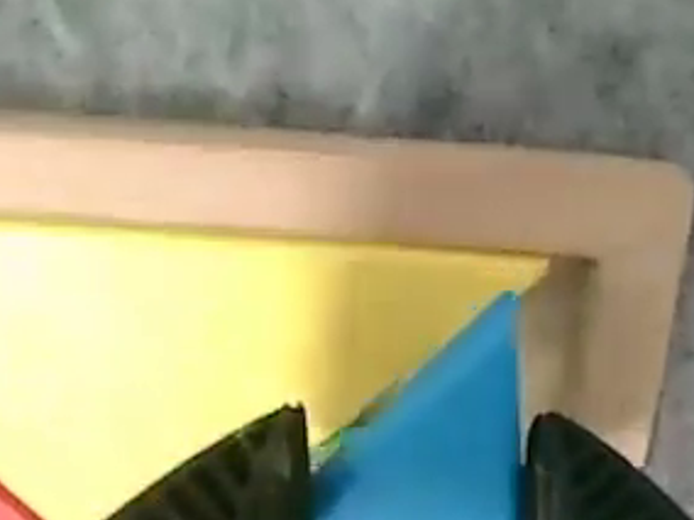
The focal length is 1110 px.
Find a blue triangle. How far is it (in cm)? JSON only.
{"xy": [416, 489], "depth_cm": 11.6}
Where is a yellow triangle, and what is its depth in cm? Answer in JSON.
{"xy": [81, 355], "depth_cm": 13.2}
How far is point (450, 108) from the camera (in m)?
0.129
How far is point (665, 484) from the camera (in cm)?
14.8
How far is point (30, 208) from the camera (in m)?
0.125
